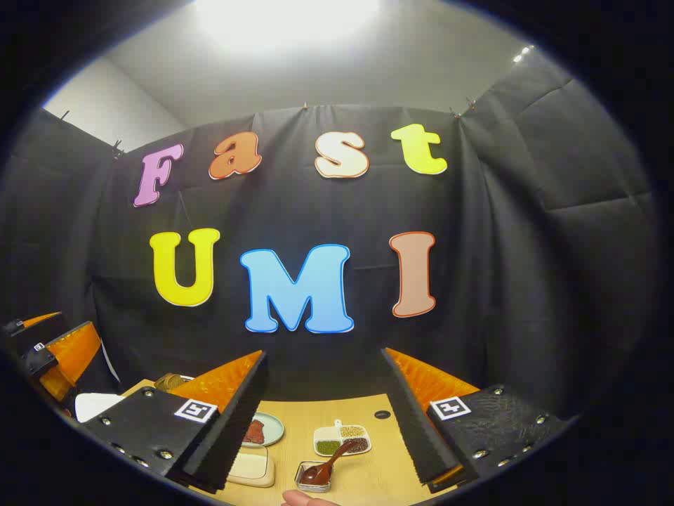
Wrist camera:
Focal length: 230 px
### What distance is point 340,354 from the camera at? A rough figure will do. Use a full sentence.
Looking through the camera, point 340,354 is about 65 centimeters away.

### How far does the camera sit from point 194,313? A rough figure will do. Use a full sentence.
Point 194,313 appears at a camera distance of 63 centimeters.

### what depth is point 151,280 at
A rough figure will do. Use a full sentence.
Judging by eye, point 151,280 is 60 centimeters from the camera.

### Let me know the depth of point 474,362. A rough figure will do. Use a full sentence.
Looking through the camera, point 474,362 is about 63 centimeters away.

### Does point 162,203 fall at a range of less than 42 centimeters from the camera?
No

